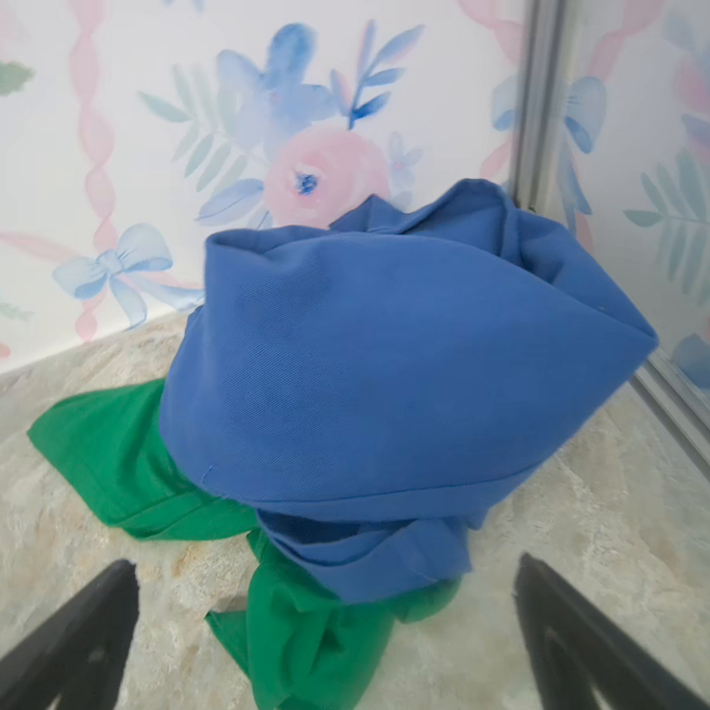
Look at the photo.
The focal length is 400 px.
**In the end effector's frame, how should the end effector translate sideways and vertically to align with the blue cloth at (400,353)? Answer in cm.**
Right: 4.8 centimeters, down: 2.8 centimeters

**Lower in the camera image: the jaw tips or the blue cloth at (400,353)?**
The jaw tips

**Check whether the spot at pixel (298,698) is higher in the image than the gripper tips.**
No

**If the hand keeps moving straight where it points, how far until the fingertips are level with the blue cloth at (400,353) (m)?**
0.169 meters

